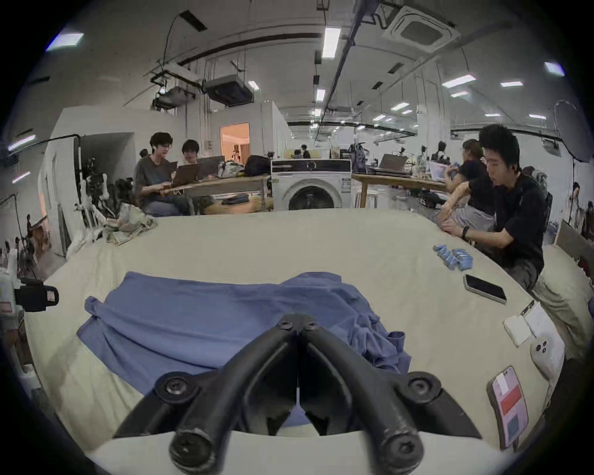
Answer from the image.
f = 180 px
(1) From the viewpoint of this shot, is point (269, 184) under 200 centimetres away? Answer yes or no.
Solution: yes
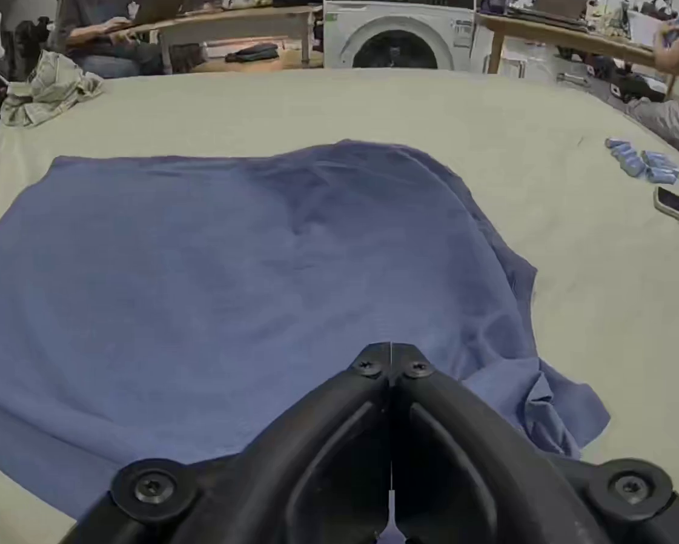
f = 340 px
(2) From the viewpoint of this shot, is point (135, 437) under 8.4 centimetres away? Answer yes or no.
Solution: no
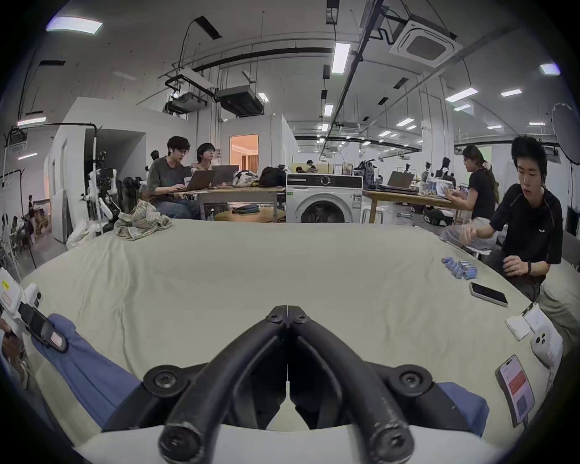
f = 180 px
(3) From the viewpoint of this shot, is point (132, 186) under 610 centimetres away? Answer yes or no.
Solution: yes
